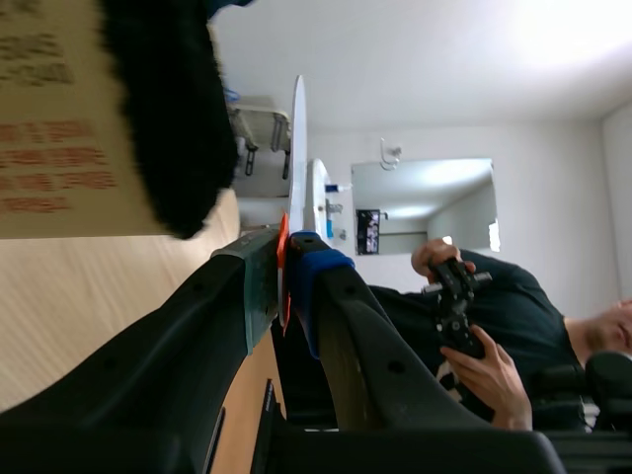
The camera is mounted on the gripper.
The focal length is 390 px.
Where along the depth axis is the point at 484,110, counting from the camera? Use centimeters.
About 222.3 centimeters.
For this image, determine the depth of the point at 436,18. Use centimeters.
About 146.2 centimeters.
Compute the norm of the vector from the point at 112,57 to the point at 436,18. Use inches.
About 64.4 inches.
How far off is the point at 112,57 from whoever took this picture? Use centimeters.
About 11.0 centimeters.
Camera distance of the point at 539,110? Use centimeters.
About 221.0 centimeters.
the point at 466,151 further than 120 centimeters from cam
Yep.
